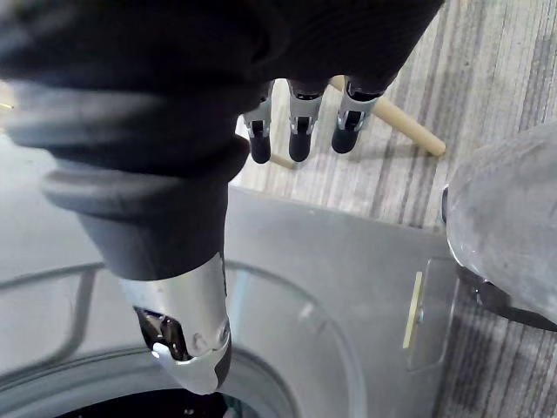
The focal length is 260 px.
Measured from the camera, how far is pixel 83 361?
0.438 feet

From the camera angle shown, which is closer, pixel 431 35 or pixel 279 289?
pixel 279 289

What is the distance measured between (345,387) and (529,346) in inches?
11.59

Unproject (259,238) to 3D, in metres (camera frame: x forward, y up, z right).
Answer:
(0.189, -0.014, -0.009)

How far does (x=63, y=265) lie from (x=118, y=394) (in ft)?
0.264

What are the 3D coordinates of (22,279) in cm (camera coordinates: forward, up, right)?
(11.8, -2.8, -11.3)

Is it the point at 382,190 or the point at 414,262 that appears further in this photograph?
the point at 382,190

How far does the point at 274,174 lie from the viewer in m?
0.944

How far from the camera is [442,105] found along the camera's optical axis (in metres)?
0.479

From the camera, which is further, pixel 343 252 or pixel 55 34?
pixel 343 252

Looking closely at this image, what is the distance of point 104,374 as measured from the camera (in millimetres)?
140

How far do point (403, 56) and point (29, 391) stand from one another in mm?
200

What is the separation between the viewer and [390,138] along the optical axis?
0.562m

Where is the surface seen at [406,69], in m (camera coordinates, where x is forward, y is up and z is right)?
(0.553, 0.314, 0.283)

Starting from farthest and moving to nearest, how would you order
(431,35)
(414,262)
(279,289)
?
(431,35), (414,262), (279,289)

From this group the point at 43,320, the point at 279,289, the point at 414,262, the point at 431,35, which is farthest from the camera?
the point at 431,35

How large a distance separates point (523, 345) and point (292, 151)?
42.6cm

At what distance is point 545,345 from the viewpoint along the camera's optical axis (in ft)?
1.069

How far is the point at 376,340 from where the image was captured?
0.839 feet

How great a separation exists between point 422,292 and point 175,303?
33.5 cm

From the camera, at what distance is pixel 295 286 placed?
199 mm

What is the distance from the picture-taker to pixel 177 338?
0.061 metres

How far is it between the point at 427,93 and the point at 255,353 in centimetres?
55.9
